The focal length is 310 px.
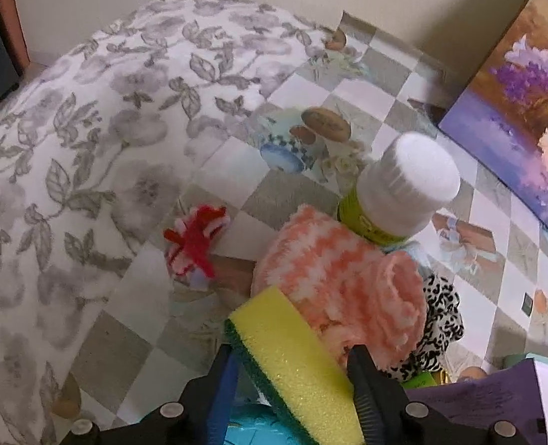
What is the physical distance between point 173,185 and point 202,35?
0.245 m

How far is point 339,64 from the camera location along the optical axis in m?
0.360

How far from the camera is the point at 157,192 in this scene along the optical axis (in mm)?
243

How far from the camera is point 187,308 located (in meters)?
0.208

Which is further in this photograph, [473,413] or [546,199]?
[546,199]

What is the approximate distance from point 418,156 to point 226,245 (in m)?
0.151

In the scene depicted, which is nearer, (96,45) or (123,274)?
(123,274)

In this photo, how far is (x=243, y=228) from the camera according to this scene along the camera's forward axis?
0.790 feet

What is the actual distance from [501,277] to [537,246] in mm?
112

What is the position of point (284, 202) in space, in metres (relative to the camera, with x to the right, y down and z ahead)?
(0.009, -0.017, 0.256)

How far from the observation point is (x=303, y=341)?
0.365ft

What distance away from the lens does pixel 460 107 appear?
306 mm

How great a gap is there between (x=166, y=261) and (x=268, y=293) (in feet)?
0.403

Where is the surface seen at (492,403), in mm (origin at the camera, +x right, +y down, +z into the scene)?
(93, 73, 88)

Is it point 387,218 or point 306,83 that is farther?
point 306,83

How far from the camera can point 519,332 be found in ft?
0.793

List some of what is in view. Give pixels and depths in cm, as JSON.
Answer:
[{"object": "chequered bench", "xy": [517, 281], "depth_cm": 26.7}, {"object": "white-capped plastic bottle", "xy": [407, 186], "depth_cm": 16.1}, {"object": "pink-and-white fluffy rolled cloth", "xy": [342, 291], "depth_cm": 19.3}]

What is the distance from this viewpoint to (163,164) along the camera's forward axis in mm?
255
